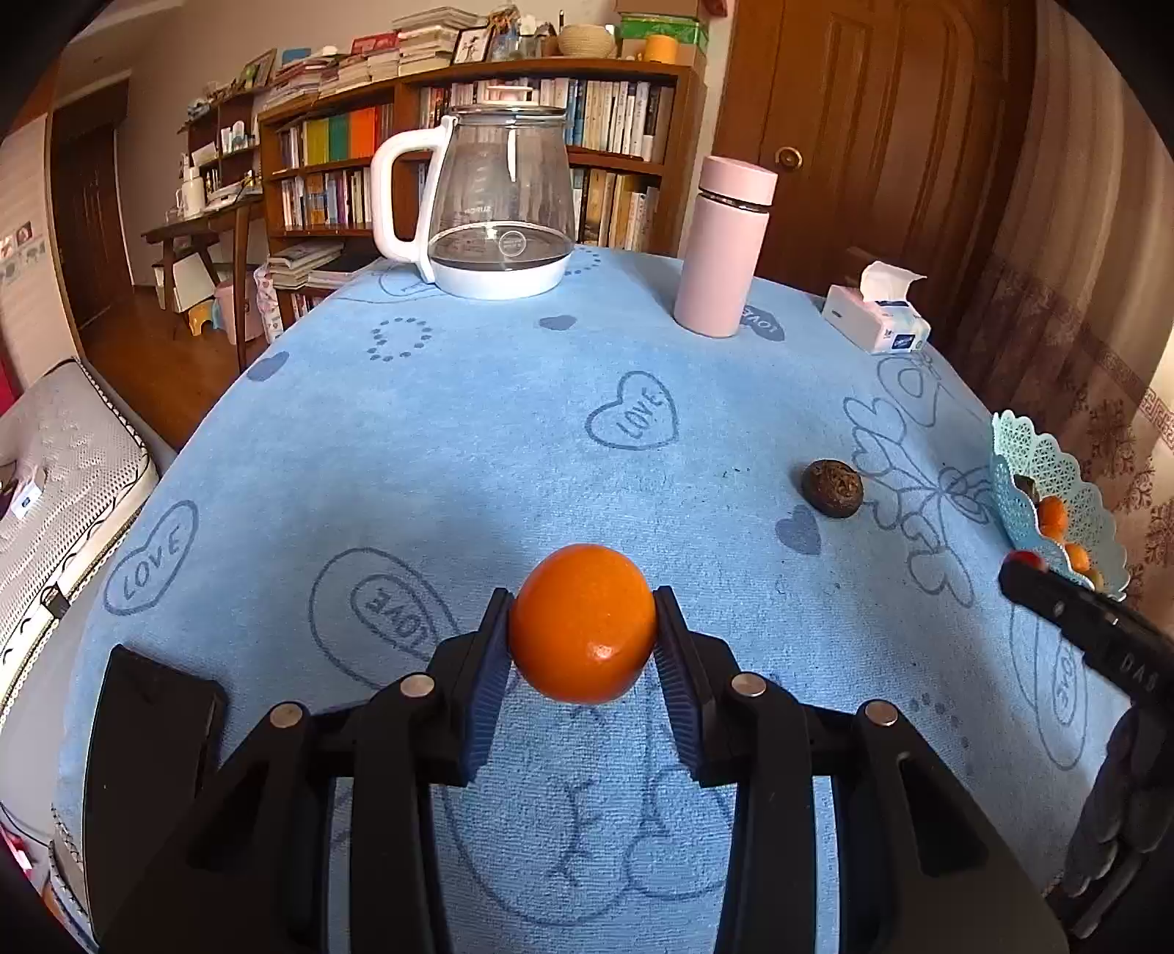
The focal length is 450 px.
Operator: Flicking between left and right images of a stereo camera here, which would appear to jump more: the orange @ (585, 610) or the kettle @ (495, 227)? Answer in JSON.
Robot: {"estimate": "the orange"}
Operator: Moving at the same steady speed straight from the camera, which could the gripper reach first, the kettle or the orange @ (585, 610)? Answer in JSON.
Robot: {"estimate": "the orange"}
